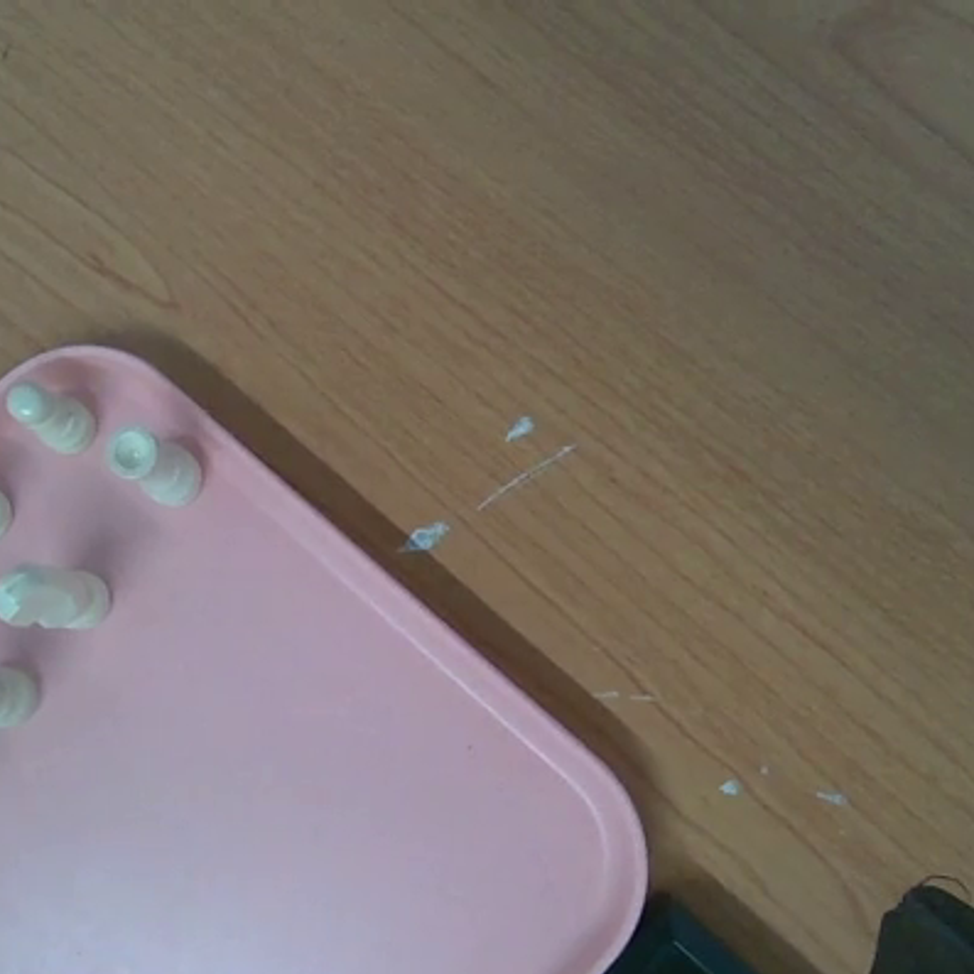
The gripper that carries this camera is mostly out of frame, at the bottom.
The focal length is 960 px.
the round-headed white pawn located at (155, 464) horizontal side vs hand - Left.
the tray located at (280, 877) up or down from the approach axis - Down.
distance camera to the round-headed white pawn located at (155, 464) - 23.5 cm.
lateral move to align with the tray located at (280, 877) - Left: 3.8 cm.
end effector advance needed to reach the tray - 12.3 cm.
